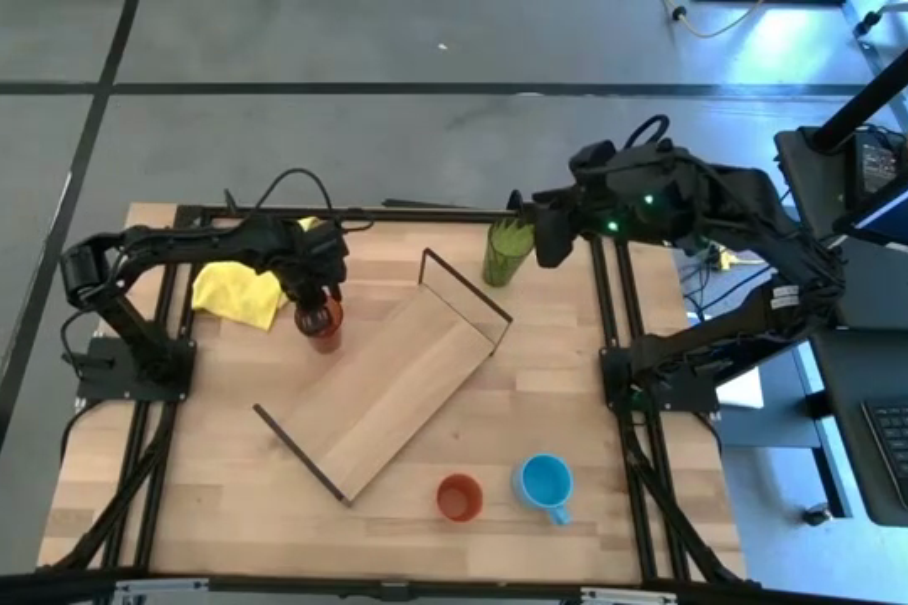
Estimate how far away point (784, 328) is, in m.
0.67
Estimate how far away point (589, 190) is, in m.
0.59
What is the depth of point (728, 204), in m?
0.53
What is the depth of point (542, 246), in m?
0.62
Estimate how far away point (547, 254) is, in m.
0.62
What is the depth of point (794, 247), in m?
0.56
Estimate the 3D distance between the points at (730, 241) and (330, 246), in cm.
54.1
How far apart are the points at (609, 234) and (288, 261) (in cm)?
45.1
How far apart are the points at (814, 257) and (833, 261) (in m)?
0.06
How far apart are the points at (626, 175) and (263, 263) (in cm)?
50.5
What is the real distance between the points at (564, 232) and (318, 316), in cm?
45.8
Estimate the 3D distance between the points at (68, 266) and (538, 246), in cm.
58.9
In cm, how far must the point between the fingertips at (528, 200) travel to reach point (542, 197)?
1.8
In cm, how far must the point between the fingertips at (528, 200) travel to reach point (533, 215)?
3.6
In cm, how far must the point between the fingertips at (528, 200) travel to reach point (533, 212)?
3.7
